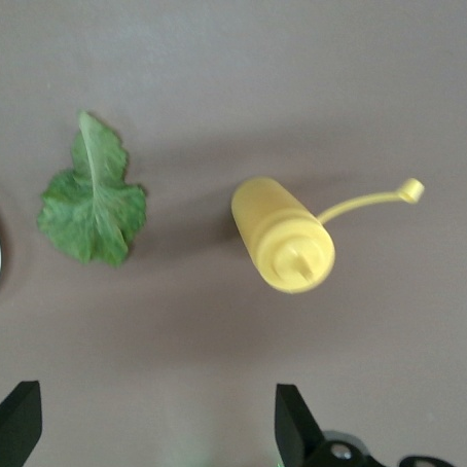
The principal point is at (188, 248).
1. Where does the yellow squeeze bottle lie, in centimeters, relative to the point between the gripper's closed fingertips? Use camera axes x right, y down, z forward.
(8.2, -7.0, 14.4)
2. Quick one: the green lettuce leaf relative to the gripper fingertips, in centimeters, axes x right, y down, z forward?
(-9.3, -11.2, 27.7)
